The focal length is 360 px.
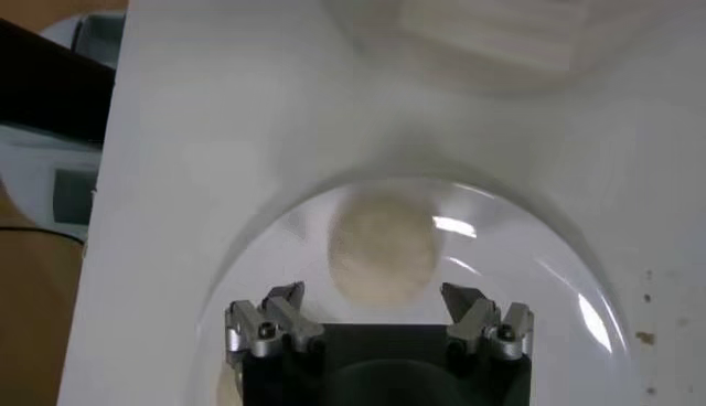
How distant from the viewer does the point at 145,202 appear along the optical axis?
0.958 ft

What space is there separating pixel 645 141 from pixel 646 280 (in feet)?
0.357

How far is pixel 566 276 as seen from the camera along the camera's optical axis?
0.257m

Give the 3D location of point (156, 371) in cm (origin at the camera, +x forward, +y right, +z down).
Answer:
(27.9, -15.6, 13.0)

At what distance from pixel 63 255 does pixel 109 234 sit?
1.026 m

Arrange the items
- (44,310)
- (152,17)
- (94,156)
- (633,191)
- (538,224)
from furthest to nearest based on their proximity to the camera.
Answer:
1. (44,310)
2. (94,156)
3. (152,17)
4. (633,191)
5. (538,224)

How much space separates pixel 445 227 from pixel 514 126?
0.102 m

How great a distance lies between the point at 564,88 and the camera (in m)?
0.290

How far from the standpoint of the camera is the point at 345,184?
28.9cm

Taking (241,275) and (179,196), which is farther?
(179,196)

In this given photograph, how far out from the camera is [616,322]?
26.0 cm

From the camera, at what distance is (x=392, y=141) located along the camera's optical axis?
29.1 cm

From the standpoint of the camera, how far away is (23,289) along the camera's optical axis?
105.4 centimetres

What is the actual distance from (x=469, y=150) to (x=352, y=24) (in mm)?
143

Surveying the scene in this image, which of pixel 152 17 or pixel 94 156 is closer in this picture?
pixel 152 17

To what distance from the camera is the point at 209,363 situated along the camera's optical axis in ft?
0.861

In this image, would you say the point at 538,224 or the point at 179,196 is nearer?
the point at 538,224

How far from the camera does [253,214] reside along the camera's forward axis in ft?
0.946

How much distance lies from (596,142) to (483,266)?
13.5 cm

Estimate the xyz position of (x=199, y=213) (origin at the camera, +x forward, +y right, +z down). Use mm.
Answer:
(290, -127, 7)

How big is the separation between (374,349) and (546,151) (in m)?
0.222

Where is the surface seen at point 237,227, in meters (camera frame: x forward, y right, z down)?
(0.288, -0.095, 0.019)

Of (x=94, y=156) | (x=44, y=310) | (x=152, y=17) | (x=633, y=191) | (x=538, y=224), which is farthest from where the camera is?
(x=44, y=310)
